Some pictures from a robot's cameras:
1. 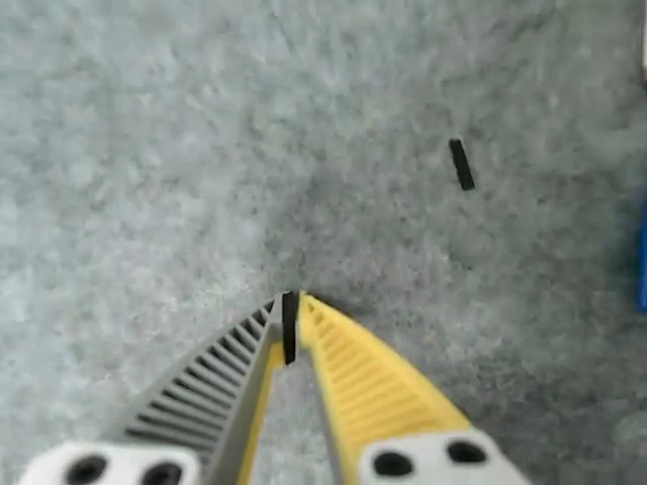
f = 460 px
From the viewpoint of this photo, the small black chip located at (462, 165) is 11.0 centimetres away.
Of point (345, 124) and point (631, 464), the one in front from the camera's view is point (345, 124).
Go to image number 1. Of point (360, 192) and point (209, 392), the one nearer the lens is point (209, 392).
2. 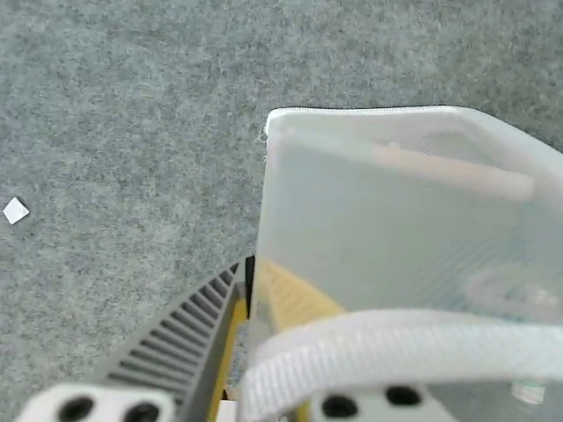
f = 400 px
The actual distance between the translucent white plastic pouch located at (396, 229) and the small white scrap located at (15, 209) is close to 22.8 centimetres.
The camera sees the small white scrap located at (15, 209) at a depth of 25.2 centimetres.
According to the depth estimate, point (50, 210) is 25.3 centimetres from the camera.
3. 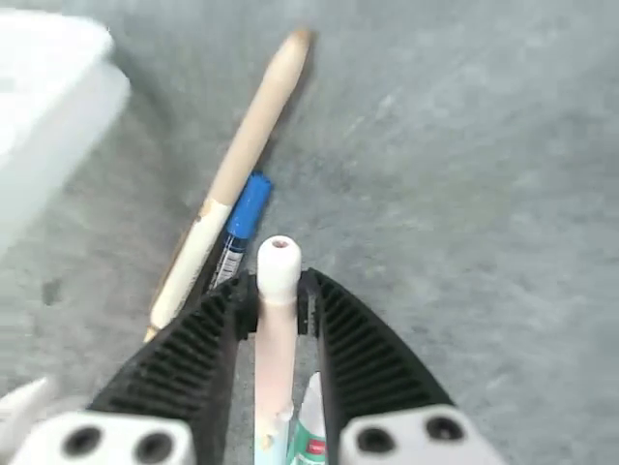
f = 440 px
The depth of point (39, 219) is 18.3 centimetres.
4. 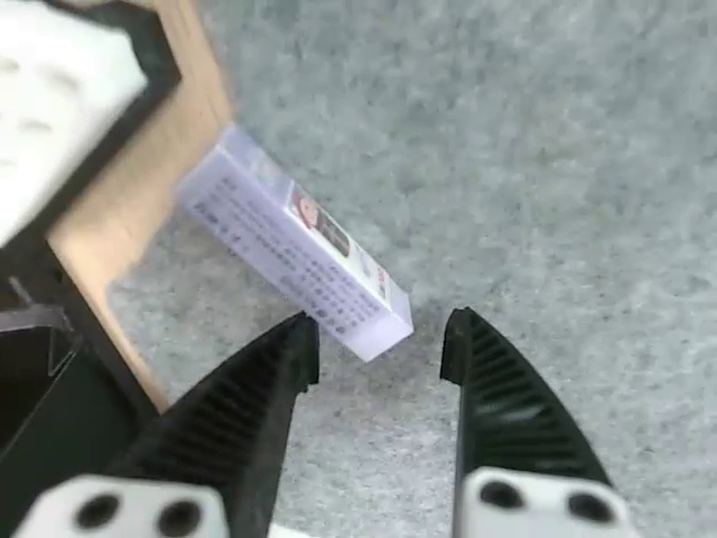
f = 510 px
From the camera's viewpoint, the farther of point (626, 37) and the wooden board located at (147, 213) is the wooden board located at (147, 213).
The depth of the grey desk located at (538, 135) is 10.7 centimetres.
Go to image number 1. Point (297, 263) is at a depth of 11.8 centimetres.
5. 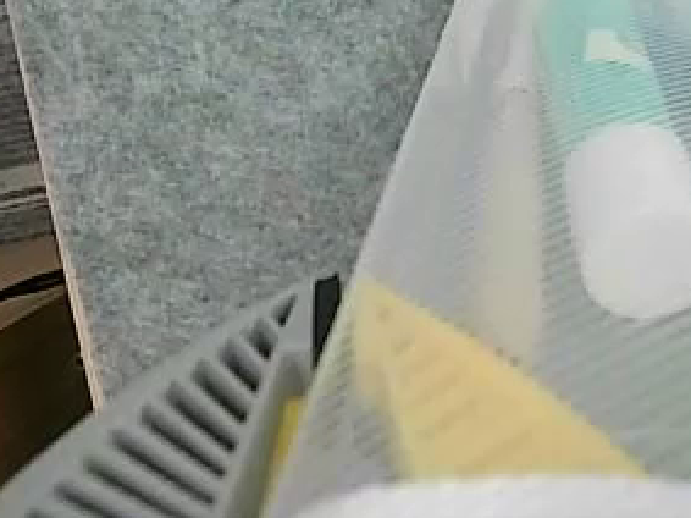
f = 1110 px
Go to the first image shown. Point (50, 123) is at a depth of 10.9 centimetres.
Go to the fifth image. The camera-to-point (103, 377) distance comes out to 26.0 centimetres.
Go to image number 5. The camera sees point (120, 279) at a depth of 25.7 centimetres.
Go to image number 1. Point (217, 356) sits 10.4 centimetres from the camera.
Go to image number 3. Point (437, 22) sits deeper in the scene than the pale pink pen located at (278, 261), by 2.5 centimetres.
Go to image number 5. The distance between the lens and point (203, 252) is 25.6 centimetres.
